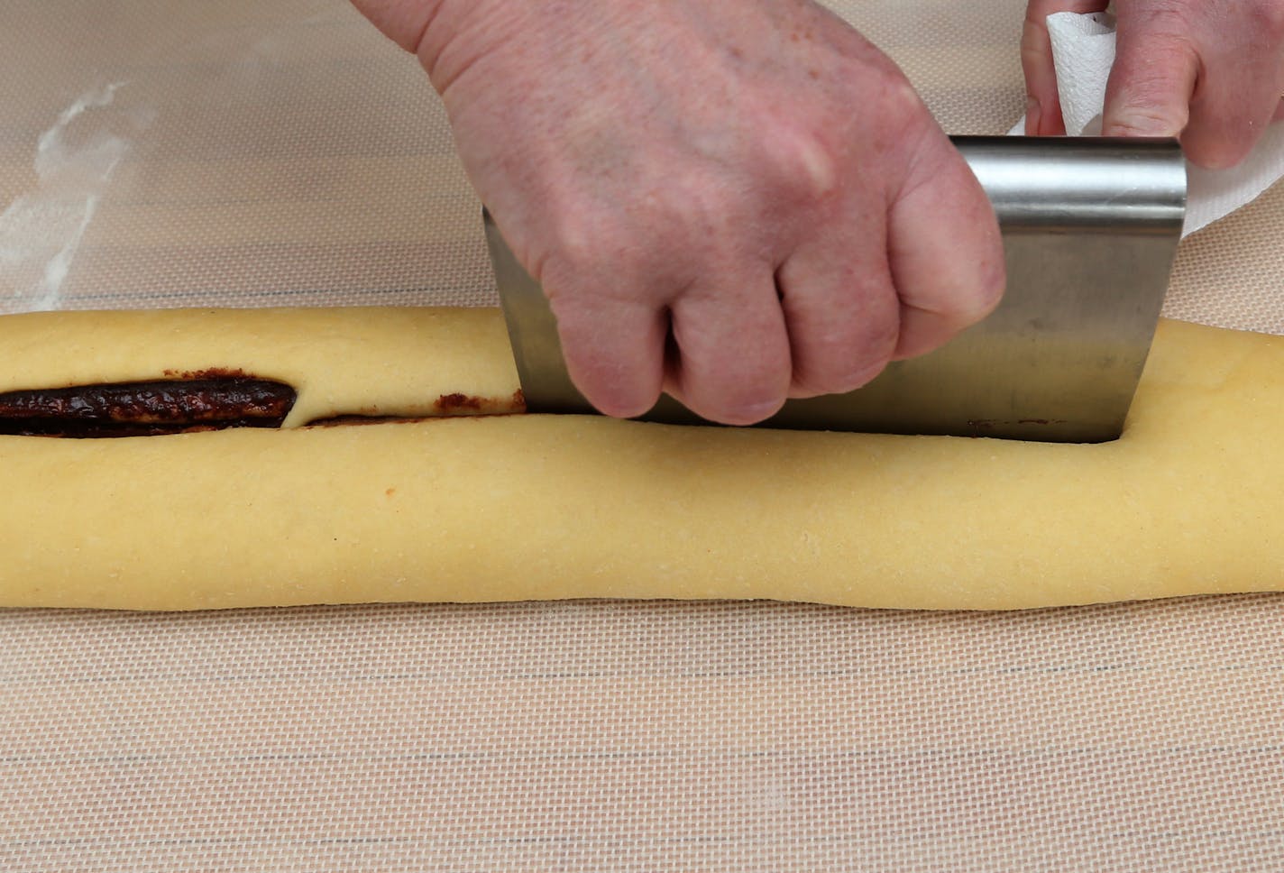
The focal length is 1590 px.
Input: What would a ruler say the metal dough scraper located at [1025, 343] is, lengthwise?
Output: Around 14.3 cm.
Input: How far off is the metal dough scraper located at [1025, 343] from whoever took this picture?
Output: Around 35.3 cm.
